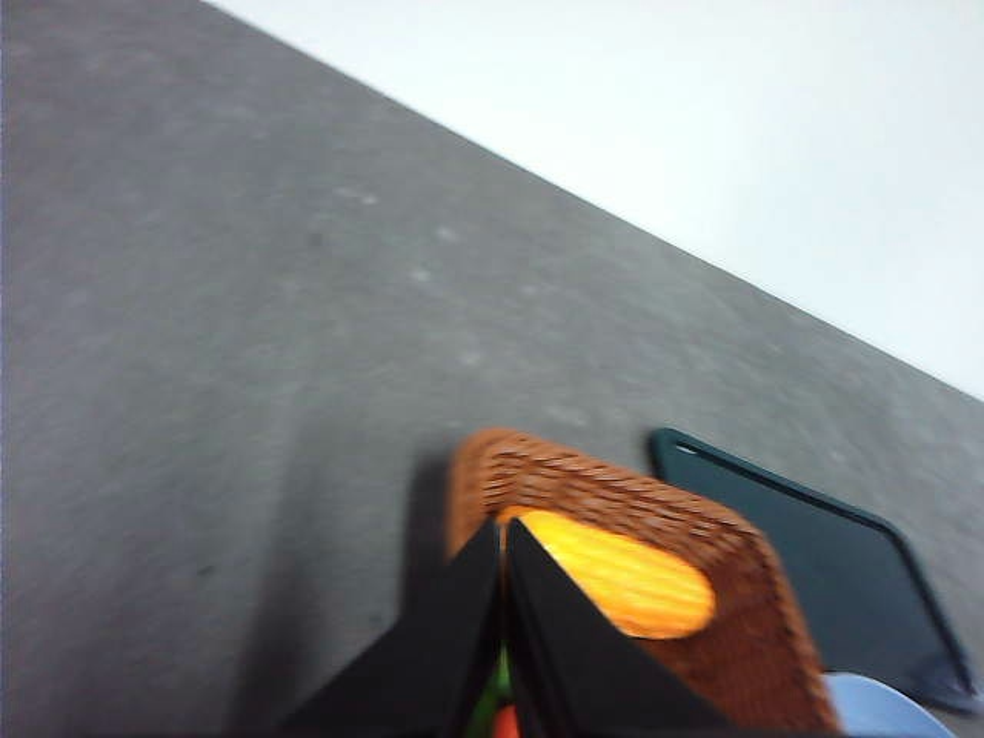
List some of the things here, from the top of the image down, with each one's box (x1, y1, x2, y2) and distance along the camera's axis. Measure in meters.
1. brown basket: [446, 429, 839, 732]; 0.354 m
2. dark green tray: [650, 429, 984, 713]; 0.518 m
3. yellow toy corn: [497, 506, 715, 640]; 0.330 m
4. light blue plate: [824, 673, 955, 738]; 0.425 m

